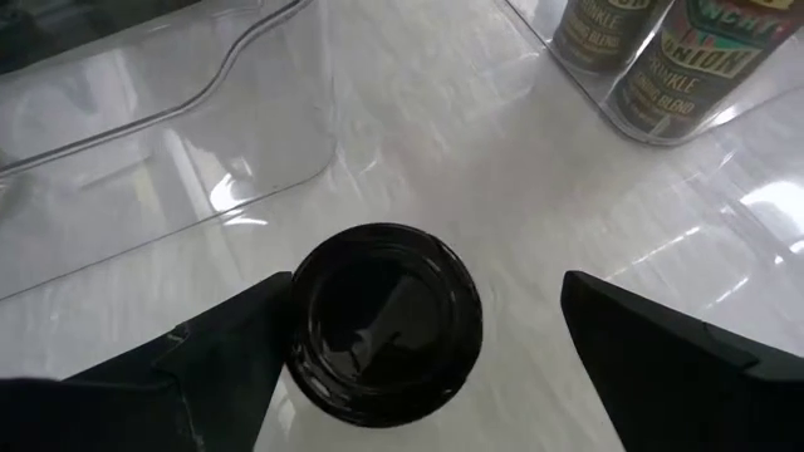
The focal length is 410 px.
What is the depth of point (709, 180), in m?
0.221
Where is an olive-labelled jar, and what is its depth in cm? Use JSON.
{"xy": [719, 37], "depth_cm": 16.8}
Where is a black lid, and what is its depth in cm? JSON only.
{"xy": [383, 294], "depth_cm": 10.0}
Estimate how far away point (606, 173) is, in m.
0.223
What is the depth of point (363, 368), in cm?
9.5
